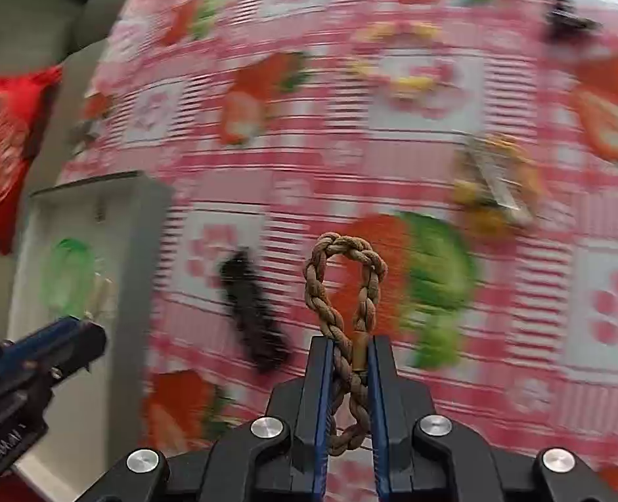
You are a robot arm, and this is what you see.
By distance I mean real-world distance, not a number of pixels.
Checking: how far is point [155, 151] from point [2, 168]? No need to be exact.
roughly 61 centimeters
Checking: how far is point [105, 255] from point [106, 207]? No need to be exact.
roughly 5 centimeters
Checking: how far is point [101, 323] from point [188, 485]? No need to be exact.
roughly 28 centimeters
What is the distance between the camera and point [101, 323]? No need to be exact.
roughly 30 centimeters
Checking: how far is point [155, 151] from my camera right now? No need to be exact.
roughly 33 centimeters
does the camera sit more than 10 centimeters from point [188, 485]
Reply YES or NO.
NO
